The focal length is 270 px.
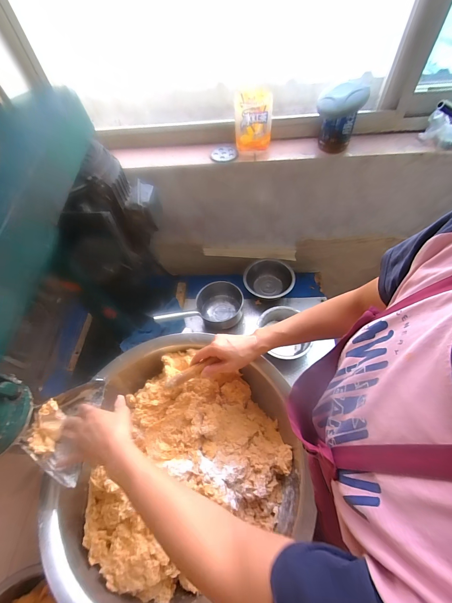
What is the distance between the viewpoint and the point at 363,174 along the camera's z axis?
785 mm

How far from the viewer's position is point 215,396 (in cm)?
58.1

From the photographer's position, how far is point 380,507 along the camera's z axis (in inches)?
7.55

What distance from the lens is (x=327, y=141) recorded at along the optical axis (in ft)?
2.412

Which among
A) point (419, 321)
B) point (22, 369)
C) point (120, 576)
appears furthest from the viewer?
point (22, 369)

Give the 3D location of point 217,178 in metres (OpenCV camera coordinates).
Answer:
(-0.023, -0.352, 0.773)

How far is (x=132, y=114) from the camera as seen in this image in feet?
2.778

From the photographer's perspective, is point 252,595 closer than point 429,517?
No

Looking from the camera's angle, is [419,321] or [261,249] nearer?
[419,321]

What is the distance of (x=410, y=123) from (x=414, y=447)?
0.964 metres

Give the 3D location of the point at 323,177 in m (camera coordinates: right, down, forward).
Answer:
(0.281, -0.359, 0.780)

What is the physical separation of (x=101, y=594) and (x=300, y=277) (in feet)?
3.096

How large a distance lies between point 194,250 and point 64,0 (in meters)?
0.673

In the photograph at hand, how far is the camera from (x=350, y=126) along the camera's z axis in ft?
2.354

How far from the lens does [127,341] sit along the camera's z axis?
2.858 feet

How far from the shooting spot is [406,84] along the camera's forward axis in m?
0.710

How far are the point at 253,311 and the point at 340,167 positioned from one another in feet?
1.744

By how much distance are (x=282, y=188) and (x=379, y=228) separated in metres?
0.410

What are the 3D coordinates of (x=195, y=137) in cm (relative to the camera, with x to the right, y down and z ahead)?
(-8.9, -47.7, 78.6)

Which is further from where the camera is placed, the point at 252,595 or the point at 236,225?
the point at 236,225

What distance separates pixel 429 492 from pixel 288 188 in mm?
791

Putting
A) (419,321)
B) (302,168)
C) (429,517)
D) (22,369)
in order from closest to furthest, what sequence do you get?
1. (429,517)
2. (419,321)
3. (302,168)
4. (22,369)

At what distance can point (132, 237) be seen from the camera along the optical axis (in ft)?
2.309
